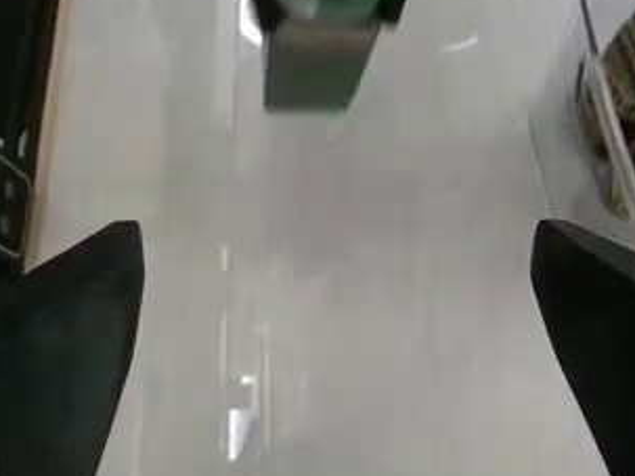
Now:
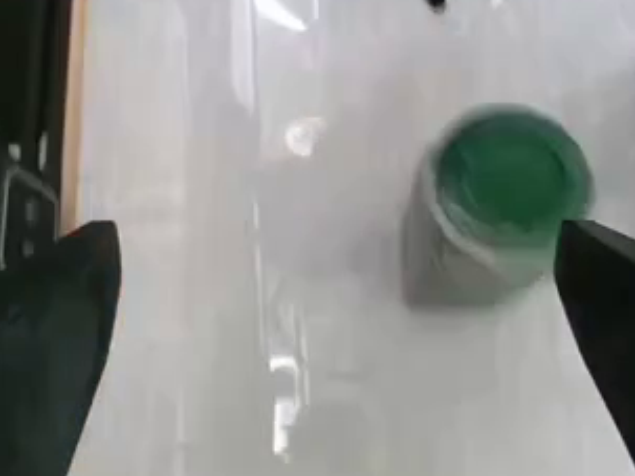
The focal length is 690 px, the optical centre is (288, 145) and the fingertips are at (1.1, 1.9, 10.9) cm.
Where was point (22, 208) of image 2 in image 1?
[1, 187]
